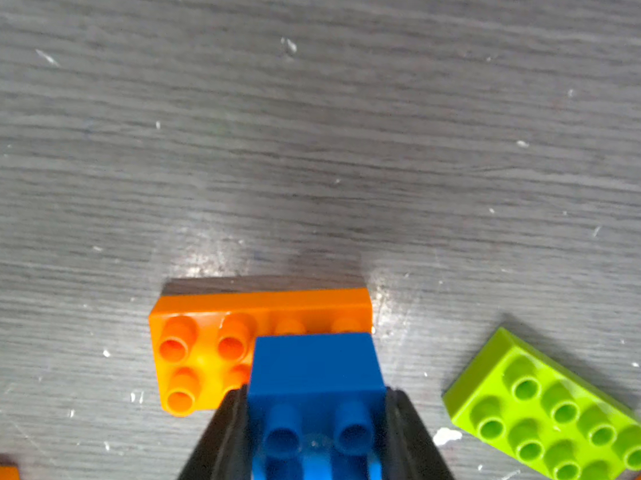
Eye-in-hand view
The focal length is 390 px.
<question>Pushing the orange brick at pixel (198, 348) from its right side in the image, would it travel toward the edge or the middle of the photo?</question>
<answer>the edge</answer>
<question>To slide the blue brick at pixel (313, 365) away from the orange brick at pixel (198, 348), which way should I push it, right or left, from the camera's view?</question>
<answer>right</answer>
